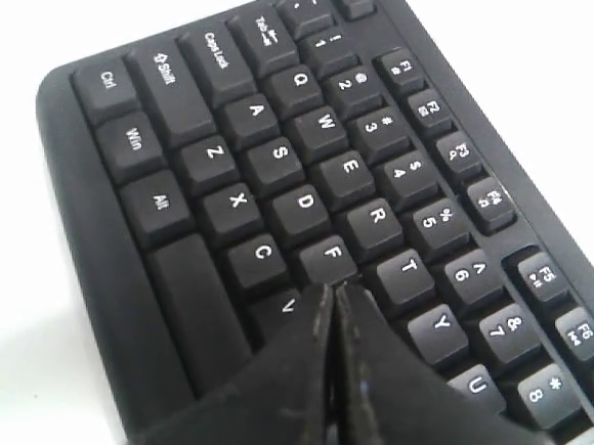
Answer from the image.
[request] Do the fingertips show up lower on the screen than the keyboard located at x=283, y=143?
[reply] Yes
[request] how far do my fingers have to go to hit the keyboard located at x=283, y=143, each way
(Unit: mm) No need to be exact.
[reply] Left: 15 mm, up: 34 mm and forward: 62 mm
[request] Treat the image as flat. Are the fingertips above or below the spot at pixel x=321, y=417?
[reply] Above
